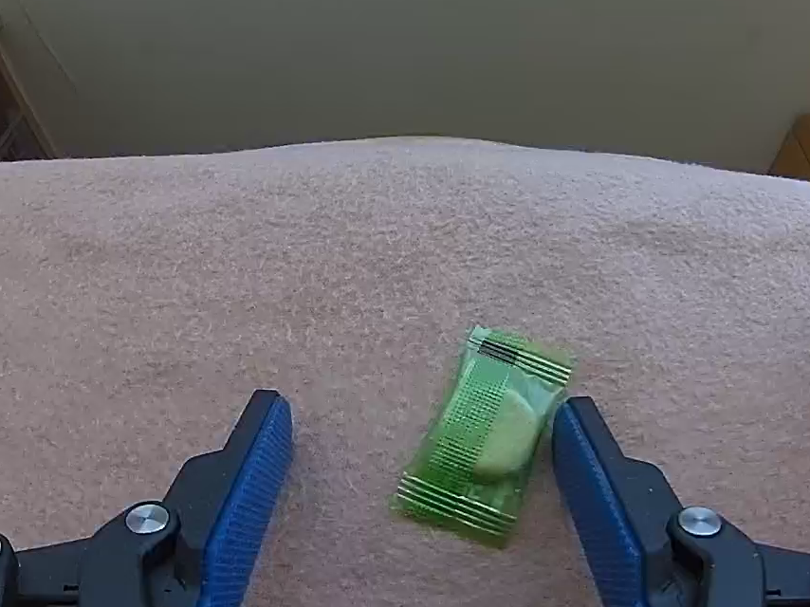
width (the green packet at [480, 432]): 0.9 in
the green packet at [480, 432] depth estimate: 4.6 in
